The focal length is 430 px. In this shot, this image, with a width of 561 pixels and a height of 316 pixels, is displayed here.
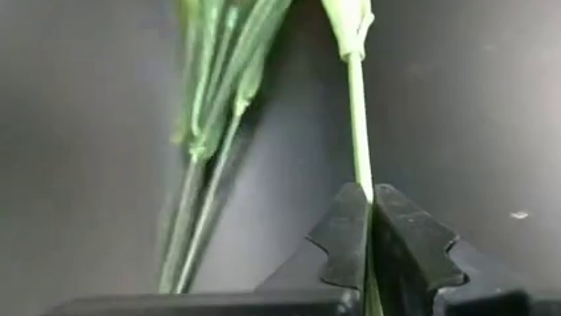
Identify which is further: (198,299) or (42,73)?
(42,73)

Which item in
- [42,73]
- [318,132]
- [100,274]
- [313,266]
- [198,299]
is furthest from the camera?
[42,73]

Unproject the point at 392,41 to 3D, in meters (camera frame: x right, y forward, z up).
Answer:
(0.057, 0.209, 0.059)

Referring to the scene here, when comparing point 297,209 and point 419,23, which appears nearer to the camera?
point 297,209

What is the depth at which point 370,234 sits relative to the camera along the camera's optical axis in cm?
8.6

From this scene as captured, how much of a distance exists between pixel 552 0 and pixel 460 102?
0.103m

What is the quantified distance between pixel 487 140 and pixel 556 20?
98mm

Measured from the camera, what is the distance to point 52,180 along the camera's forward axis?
17.8 cm

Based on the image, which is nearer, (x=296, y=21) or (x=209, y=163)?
(x=209, y=163)

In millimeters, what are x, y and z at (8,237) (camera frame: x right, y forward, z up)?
(-96, 167, -28)

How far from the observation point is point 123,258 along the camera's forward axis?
6.30 inches

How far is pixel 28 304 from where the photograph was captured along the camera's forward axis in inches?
6.09

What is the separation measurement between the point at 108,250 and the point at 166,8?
12.7 centimetres

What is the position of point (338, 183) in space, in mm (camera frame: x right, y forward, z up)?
(24, 171, -10)

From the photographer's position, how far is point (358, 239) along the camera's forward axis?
7.5 centimetres

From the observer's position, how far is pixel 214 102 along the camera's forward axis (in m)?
0.180

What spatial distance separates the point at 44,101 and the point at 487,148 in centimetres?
19.4

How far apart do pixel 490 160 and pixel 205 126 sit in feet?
0.393

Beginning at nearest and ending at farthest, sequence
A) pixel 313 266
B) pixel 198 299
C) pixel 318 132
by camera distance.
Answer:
pixel 198 299
pixel 313 266
pixel 318 132

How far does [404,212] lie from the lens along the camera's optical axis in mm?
85

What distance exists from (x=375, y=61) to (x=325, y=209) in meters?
0.082

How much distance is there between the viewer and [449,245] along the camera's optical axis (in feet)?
0.231

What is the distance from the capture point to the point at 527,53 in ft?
0.663
